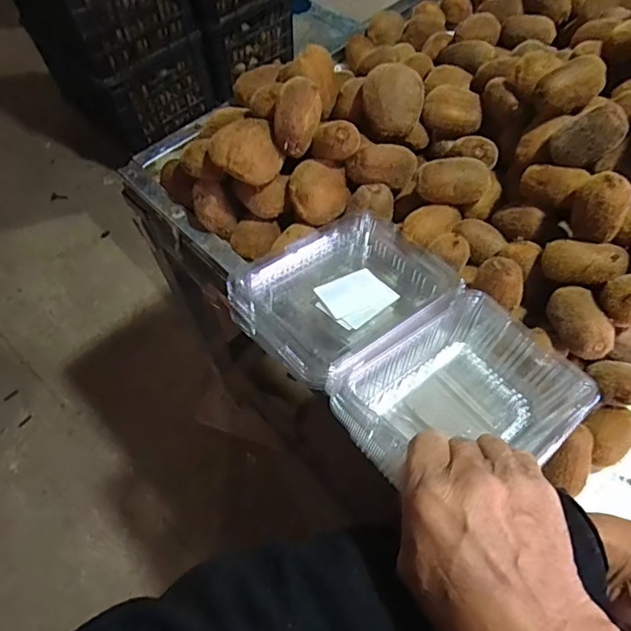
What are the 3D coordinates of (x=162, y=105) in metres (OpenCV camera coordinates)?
(-0.436, -0.599, 1.384)

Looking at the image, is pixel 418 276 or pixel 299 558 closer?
pixel 299 558

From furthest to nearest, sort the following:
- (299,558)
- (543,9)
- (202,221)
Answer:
(543,9), (202,221), (299,558)

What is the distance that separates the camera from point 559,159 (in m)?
0.425

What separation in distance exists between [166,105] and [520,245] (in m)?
1.257

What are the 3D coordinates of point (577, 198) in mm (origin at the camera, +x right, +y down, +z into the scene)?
(217, -97, 403)

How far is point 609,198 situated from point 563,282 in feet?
0.242

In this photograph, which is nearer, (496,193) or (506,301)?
(506,301)

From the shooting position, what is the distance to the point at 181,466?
45.32 inches

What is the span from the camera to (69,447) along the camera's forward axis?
4.012 ft

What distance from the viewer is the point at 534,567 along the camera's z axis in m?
0.227

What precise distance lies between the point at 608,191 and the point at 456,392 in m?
0.208

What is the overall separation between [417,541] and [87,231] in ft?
5.085

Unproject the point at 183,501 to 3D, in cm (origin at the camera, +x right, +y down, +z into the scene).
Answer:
(-30.8, 43.4, 113.1)

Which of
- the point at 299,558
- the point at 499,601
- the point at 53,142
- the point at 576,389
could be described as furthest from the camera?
the point at 53,142

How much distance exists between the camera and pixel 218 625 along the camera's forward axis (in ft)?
0.847

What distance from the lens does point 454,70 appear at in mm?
565

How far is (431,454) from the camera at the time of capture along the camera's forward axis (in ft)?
0.904

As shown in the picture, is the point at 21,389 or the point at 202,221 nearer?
the point at 202,221

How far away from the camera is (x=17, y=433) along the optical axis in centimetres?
125.6

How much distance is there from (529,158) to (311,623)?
423 mm

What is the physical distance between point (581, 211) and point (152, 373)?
1.127m

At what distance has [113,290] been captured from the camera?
4.850 ft
